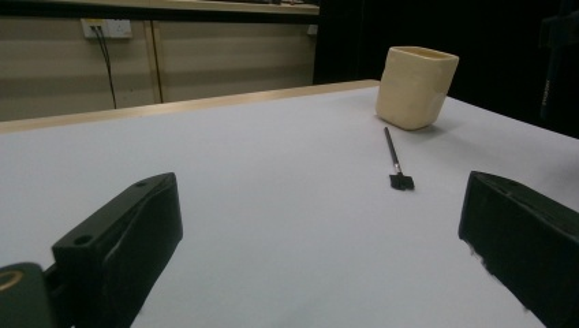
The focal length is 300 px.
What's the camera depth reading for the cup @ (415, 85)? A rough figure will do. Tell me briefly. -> The cup @ (415, 85) sits 0.42 m from the camera.
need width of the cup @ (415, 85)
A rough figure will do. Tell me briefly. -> Measured across, the cup @ (415, 85) comes to 0.10 m.
